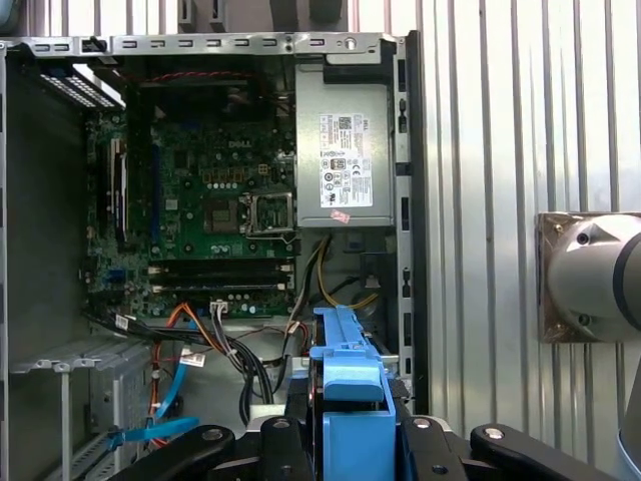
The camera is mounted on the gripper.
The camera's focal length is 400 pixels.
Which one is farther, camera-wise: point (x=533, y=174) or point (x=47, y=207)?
point (x=533, y=174)
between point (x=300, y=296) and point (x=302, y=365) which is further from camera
point (x=300, y=296)
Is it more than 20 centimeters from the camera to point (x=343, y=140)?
yes
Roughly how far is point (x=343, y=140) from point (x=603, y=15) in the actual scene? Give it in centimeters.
42.9 centimeters
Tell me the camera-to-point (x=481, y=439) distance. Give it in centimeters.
10.6 centimeters
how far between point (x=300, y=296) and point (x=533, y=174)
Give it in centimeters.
32.4 centimeters
